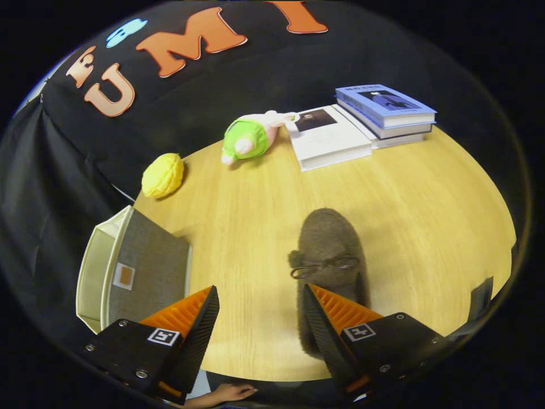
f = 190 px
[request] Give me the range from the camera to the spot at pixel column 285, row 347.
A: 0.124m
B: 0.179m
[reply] B: 0.179m
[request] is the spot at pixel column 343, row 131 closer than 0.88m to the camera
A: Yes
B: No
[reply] A: Yes
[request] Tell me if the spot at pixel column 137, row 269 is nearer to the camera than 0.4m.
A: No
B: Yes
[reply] B: Yes
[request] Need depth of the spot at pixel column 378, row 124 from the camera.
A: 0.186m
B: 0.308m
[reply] B: 0.308m
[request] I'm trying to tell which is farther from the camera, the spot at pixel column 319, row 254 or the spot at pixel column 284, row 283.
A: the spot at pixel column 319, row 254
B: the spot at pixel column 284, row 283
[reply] B: the spot at pixel column 284, row 283
